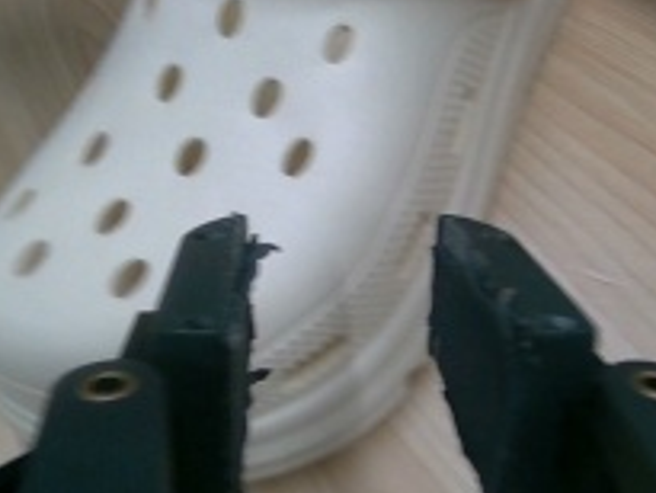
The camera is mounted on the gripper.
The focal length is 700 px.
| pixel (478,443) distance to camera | 0.087 m |
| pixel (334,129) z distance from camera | 0.167 m |
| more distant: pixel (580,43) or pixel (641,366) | pixel (580,43) |
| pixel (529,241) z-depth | 0.203 m |
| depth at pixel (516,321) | 0.077 m |
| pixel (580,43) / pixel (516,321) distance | 0.190 m |
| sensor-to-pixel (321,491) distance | 0.177 m |
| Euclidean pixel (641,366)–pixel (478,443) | 0.022 m |
